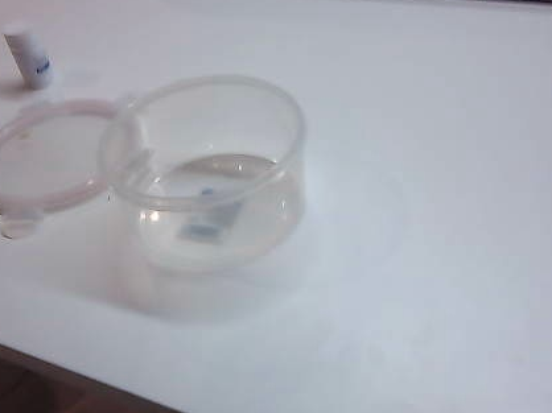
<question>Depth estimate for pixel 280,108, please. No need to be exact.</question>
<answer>Looks like 47 cm.</answer>
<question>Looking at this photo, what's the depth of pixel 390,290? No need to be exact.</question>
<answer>41 cm or so.</answer>
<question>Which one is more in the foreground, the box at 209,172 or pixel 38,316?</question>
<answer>It's pixel 38,316.</answer>
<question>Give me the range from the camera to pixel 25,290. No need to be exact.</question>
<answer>It's 45 cm away.</answer>
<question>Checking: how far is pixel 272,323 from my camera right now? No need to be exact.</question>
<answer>Looks like 40 cm.</answer>
